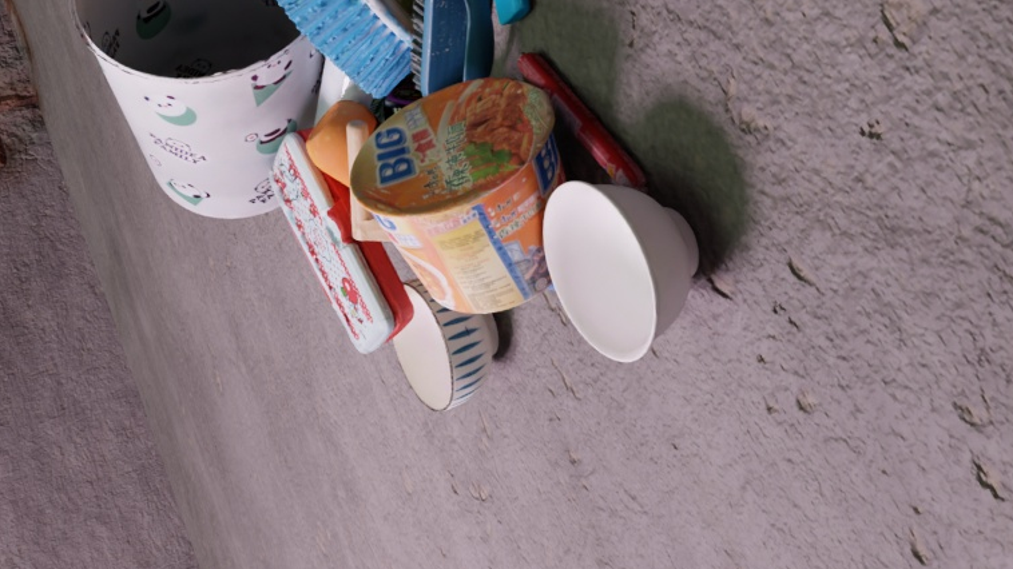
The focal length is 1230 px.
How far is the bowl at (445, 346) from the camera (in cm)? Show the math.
Edges: (393, 337), (486, 374)
Physical size ≈ 8.8 cm
Size in the image = √((486 − 393)² + (374 − 337)²) = 100 px
Distance = focal length × physical size ÷ size in the image = 1230 × 8.8 ÷ 100 = 108.2 cm
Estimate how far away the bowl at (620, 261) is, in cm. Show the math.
Edges: (620, 185), (620, 362)
Physical size ≈ 11.3 cm
Size in the image = 362 − 185 = 177 px
Distance = focal length × physical size ÷ size in the image = 1230 × 11.3 ÷ 177 = 78.5 cm
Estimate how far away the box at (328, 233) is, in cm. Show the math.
Edges: (284, 137), (392, 338)
Physical size ≈ 20.1 cm
Size in the image = √((392 − 284)² + (338 − 137)²) = 228 px
Distance = focal length × physical size ÷ size in the image = 1230 × 20.1 ÷ 228 = 108.4 cm
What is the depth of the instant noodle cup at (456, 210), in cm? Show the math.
Edges: (465, 81), (465, 313)
Physical size ≈ 16.5 cm
Size in the image = 313 − 81 = 232 px
Distance = focal length × physical size ÷ size in the image = 1230 × 16.5 ÷ 232 = 87.5 cm
